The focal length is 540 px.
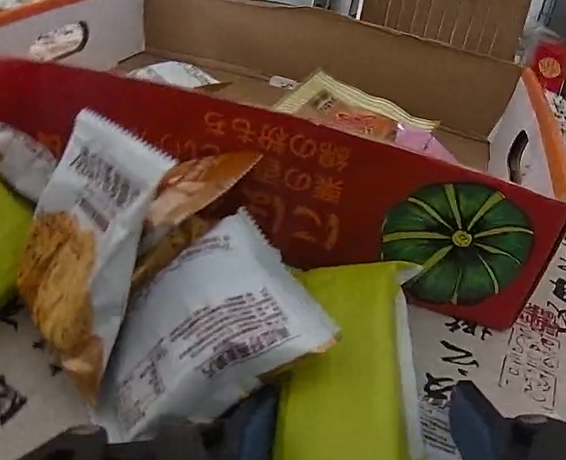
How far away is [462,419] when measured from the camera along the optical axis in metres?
0.115

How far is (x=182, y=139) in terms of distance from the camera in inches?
8.26

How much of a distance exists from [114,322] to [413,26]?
112.8cm

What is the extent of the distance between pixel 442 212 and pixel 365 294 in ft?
0.190

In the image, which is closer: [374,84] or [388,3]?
[374,84]

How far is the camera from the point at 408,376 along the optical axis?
0.419 ft

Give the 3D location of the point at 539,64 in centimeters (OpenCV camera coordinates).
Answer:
(87.1, -59.8, 165.4)

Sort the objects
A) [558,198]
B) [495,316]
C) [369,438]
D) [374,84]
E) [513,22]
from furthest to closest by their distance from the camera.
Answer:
[513,22]
[374,84]
[495,316]
[558,198]
[369,438]

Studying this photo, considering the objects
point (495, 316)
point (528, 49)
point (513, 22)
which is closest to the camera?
point (495, 316)

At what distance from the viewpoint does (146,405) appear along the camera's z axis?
13.8 centimetres

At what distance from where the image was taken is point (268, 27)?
397 mm

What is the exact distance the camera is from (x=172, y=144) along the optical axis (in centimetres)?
21.2

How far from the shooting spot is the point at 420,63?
373 mm

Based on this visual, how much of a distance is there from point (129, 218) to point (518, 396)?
0.152 metres

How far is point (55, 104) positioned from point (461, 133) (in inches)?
11.45

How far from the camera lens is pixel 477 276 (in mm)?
201

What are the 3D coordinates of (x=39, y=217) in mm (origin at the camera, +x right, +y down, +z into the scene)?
(-82, -5, 167)

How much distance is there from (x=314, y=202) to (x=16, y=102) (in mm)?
151

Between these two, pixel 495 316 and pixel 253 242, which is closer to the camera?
pixel 253 242

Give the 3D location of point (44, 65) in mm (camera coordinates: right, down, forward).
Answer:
(-106, -72, 211)

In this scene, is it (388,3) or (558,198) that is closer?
(558,198)

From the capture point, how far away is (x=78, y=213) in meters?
0.163

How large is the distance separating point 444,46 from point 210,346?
0.308m
